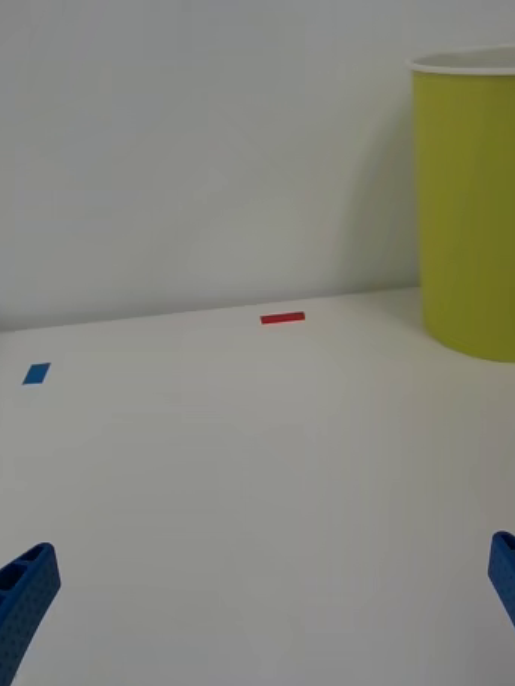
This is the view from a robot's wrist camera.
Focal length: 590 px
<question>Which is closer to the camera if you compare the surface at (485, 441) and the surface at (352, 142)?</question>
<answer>Comparing how far the surface at (485, 441) and the surface at (352, 142) are from the camera, the nearer is the surface at (485, 441).</answer>
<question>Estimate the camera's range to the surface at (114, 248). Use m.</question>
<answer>The z-distance from the camera to the surface at (114, 248) is 0.624 m.</answer>
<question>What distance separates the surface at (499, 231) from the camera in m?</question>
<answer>Looking through the camera, the surface at (499, 231) is about 0.451 m away.</answer>
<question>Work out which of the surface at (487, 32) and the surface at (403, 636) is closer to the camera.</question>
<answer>Of the surface at (487, 32) and the surface at (403, 636), the lower depth value goes to the surface at (403, 636).</answer>
